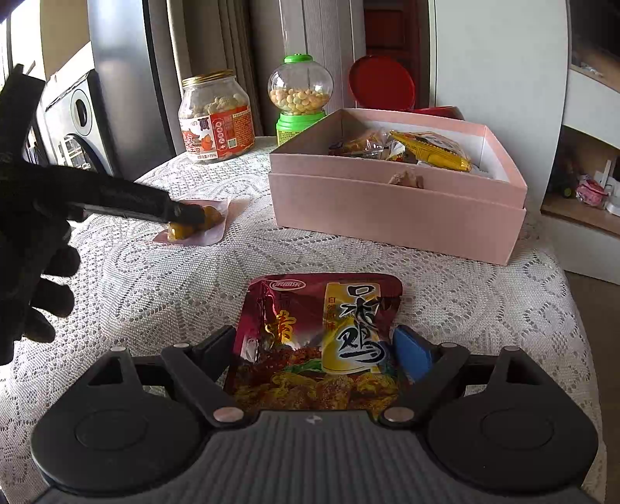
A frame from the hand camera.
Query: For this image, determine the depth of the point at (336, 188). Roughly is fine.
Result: 20 centimeters
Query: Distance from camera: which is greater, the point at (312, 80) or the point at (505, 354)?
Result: the point at (312, 80)
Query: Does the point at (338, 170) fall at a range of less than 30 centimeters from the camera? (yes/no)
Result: yes
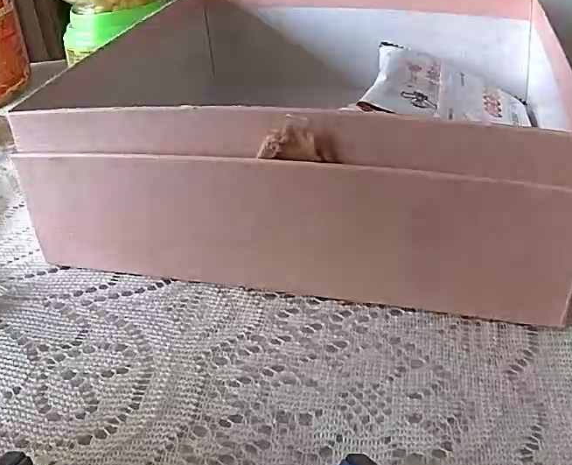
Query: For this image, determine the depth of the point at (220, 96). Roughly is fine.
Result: 37 centimeters
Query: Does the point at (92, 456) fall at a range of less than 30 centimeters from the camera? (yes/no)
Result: yes
